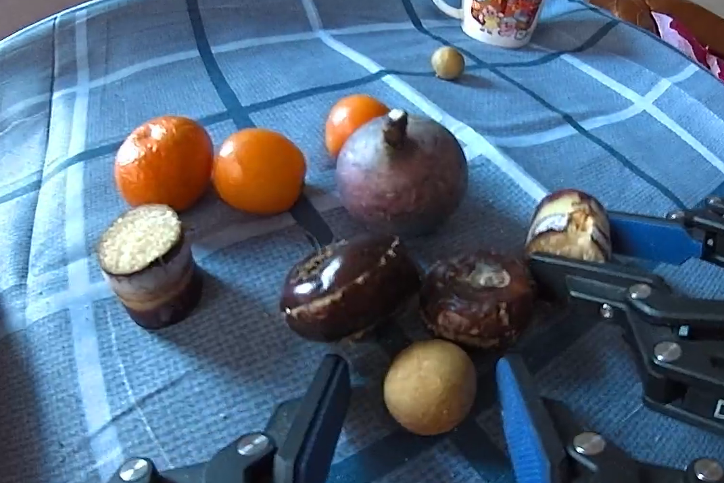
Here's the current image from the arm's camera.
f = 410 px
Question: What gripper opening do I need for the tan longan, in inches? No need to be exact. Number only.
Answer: 1

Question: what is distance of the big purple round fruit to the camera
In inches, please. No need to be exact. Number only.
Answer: 6

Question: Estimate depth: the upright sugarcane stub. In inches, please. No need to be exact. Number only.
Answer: 4

